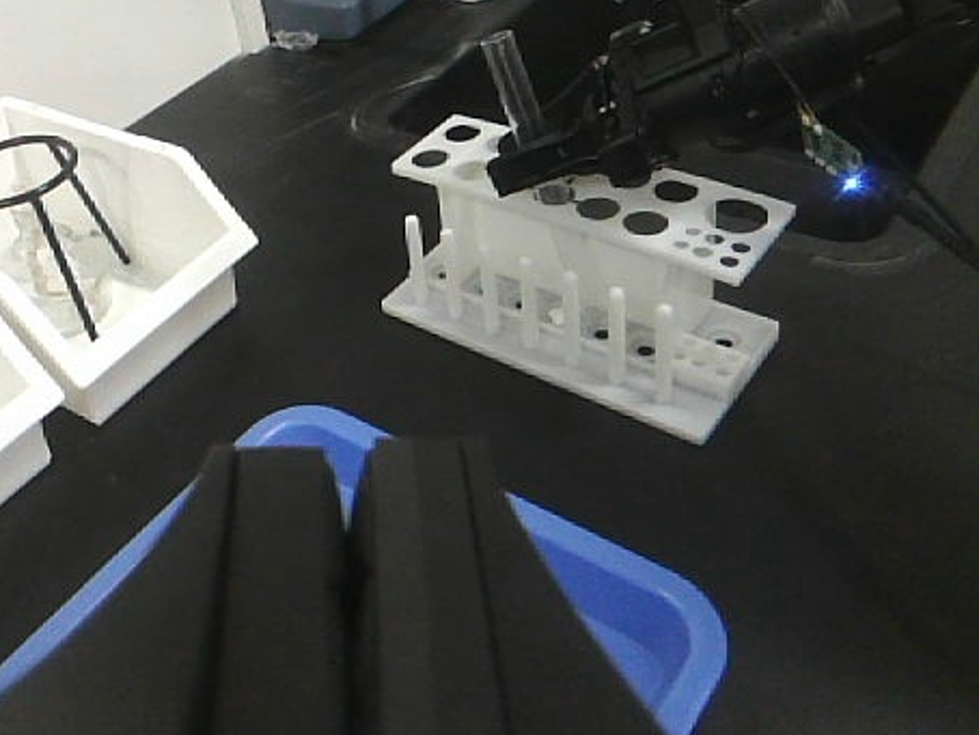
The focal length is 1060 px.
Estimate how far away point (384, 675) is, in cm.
8.4
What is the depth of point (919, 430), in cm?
55.6
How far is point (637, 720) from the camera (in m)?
0.08
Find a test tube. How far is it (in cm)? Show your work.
Position in the image: (503, 54)
Opposite edges: (495, 33), (532, 138)
Apparent span = √((532 - 495)² + (138 - 33)²) = 111 px
Physical span ≈ 6.0 cm
Distance = focal length × physical span / apparent span = 1060 × 6.0 / 111 = 57.3 cm
